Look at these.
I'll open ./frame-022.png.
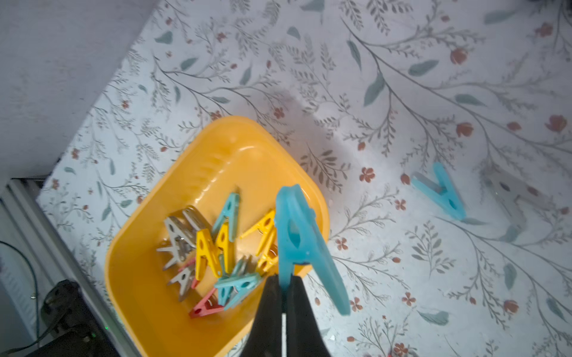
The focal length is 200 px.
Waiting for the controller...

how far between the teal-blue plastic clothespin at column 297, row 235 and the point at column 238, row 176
approximately 19 centimetres
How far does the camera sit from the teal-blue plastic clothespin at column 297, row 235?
approximately 9 centimetres
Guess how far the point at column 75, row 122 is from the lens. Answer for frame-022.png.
approximately 39 centimetres
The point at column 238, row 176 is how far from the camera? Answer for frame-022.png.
approximately 26 centimetres
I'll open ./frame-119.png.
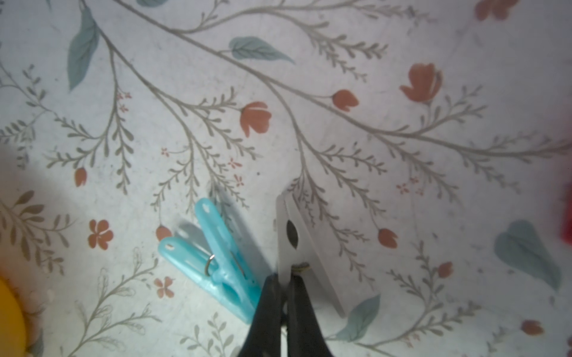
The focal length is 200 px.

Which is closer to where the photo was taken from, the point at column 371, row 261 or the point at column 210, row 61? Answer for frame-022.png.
the point at column 371, row 261
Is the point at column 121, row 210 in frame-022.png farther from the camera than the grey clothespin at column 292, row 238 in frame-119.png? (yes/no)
yes
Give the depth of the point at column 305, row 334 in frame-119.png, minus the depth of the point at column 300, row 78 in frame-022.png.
-19 centimetres
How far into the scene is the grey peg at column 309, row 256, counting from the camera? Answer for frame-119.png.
approximately 10 centimetres
